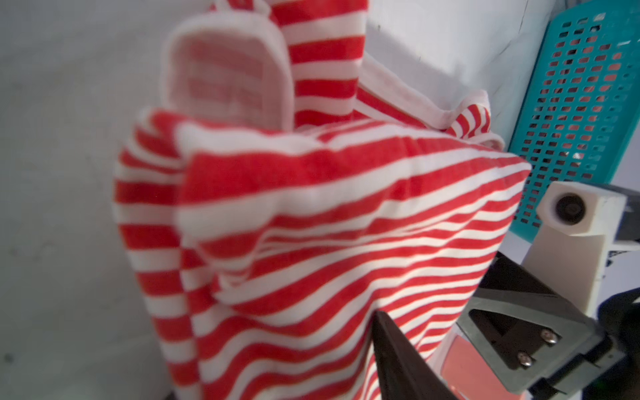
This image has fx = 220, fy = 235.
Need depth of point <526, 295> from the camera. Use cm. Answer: It's roughly 15.5cm from the lens.
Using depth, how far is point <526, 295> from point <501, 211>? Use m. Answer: Roughly 0.080m in a straight line.
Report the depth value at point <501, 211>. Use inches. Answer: That's 4.7in.
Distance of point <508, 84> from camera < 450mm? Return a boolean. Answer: true
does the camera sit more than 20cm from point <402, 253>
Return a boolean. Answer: false
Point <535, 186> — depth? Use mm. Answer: Its depth is about 318mm.
